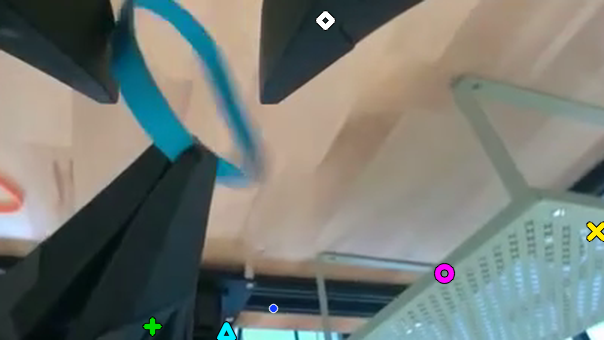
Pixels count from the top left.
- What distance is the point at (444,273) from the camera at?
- 39.0 cm
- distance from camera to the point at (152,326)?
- 10.2 cm
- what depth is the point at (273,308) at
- 68.6 cm
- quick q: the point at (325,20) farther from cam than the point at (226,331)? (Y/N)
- N
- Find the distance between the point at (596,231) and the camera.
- 36.3 cm
